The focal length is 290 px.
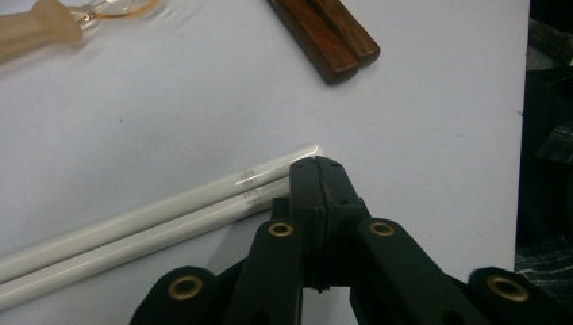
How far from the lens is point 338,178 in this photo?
8.8 cm

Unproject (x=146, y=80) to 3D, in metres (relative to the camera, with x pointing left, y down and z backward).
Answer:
(0.062, -0.036, -0.129)

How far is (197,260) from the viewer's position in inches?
4.03

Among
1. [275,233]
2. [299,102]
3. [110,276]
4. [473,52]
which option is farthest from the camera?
[473,52]

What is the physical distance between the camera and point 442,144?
14.3 centimetres

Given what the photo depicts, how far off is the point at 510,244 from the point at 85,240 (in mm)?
167

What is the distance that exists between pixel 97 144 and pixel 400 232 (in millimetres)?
112

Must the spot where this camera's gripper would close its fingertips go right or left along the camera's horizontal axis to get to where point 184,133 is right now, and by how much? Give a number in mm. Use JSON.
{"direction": "left", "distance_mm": 52}

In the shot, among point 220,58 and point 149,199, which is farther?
point 220,58

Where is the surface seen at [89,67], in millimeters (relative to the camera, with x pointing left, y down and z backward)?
(86, -41, -127)

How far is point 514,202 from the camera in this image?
0.442 feet

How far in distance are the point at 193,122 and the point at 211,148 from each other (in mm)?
14

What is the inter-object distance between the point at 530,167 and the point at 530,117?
0.05 metres

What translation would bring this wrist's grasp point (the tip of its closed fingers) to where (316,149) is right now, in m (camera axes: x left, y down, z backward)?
(-0.004, -0.013, -0.015)

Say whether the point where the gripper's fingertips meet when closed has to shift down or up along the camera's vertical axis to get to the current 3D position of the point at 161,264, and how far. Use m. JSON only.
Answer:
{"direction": "down", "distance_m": 0.028}

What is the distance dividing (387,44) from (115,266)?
0.17 m

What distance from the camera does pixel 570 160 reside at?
232mm

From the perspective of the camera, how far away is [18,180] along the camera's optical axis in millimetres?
103

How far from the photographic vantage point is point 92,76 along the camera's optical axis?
125mm

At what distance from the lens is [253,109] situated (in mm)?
132

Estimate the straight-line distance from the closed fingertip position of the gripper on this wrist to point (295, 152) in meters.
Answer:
0.02

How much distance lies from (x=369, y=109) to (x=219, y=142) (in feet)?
0.24

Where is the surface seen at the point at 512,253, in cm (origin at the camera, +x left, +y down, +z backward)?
(-9.6, 3.9, -12.4)

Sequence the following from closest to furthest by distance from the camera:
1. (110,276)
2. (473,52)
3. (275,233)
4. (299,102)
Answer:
(275,233), (110,276), (299,102), (473,52)

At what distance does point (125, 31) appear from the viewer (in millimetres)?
138

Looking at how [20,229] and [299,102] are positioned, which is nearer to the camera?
[20,229]
